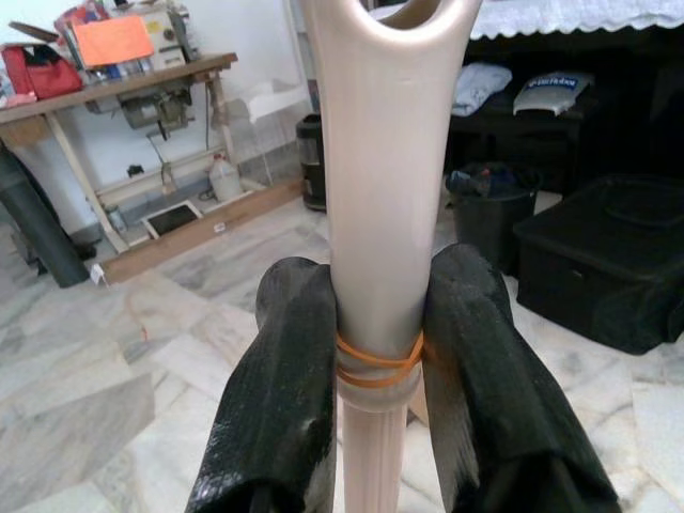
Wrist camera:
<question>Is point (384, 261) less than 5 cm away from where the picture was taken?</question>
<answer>no</answer>
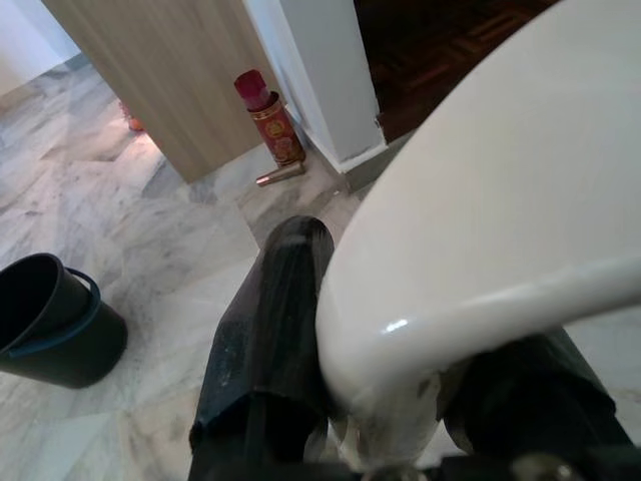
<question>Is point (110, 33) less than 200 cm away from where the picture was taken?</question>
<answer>yes</answer>
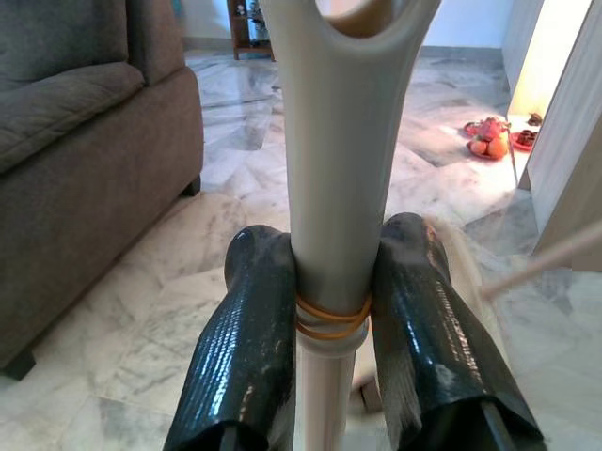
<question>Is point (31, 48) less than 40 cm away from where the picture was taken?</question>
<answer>no</answer>
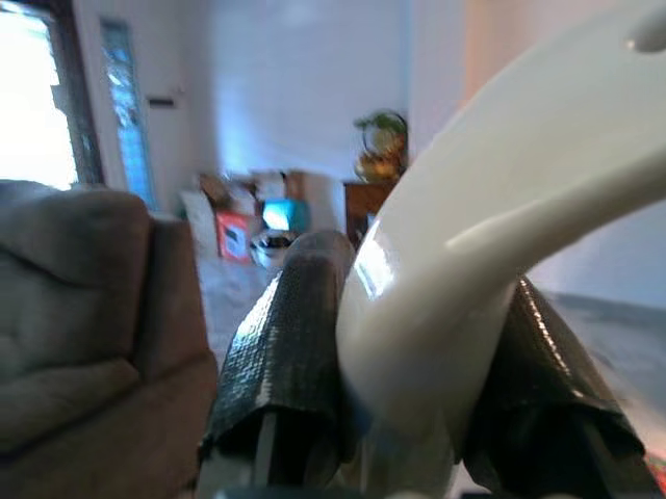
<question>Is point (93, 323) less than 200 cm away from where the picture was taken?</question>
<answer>yes</answer>
